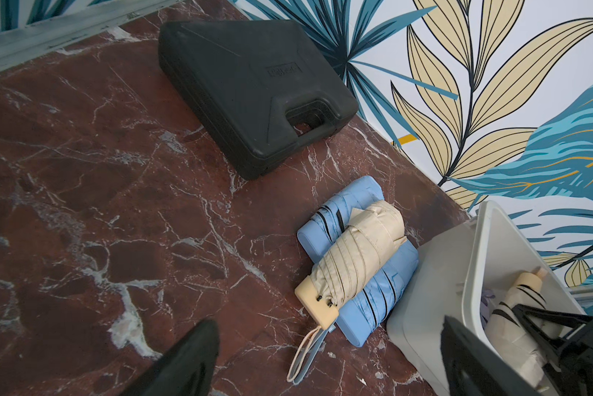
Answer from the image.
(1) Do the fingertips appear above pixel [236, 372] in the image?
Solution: yes
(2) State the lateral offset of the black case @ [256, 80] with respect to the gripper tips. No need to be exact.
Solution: left 9 cm
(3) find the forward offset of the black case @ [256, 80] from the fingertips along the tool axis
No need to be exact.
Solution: 27 cm
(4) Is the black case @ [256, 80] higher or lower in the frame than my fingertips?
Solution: higher
